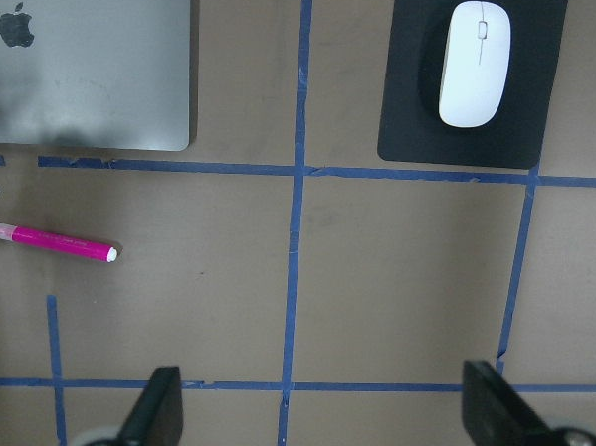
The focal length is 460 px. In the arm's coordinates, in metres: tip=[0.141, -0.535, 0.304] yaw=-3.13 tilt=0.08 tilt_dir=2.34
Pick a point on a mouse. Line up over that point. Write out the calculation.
Mouse: pixel (478, 39)
Going straight down, the gripper lands at: (283, 219)
Gap right in the image ~ 0.176 m
Gap up in the image ~ 0.162 m
Image right, in the arm's axes = (cos(yaw), sin(yaw)) = (cos(-3.13), sin(-3.13)) = (-1.000, -0.012)
Image up, in the arm's axes = (-sin(yaw), cos(yaw)) = (0.012, -1.000)
Move = gap right * image right + gap up * image up = 0.176 * (-1.000, -0.012) + 0.162 * (0.012, -1.000) = (-0.174, -0.164) m
Goal = tip + move = (0.141, -0.535) + (-0.174, -0.164) = (-0.033, -0.699) m
Distance to move = sqrt((-0.174)**2 + (-0.164)**2) = 0.239 m
Lined up to begin with (within 0.02 m)? 0.239 >= 0.02, so no
